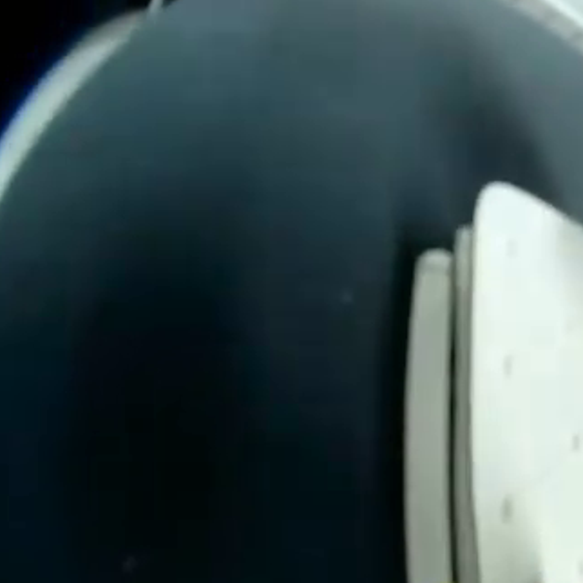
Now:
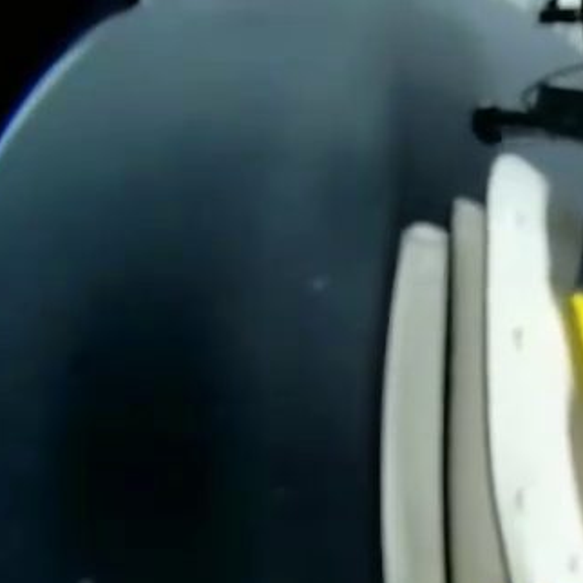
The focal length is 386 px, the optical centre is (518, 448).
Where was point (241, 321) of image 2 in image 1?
[278, 333]
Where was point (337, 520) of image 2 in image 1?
[362, 511]
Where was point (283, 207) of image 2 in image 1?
[312, 228]
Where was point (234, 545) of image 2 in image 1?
[270, 531]
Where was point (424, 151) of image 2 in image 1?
[440, 173]
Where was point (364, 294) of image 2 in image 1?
[387, 310]
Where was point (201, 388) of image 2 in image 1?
[243, 392]
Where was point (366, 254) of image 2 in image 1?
[389, 273]
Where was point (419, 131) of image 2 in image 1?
[435, 153]
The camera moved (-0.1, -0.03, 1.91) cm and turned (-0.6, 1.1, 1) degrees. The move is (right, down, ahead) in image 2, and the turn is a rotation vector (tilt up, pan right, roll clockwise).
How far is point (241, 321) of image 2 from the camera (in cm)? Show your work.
Match in image 1: (278, 333)
Lens distortion: too large to triangulate
Depth by eye ~ 10.0 cm
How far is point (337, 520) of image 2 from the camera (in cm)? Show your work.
Match in image 1: (362, 511)
Lens distortion: too large to triangulate
Depth by eye ~ 11.8 cm
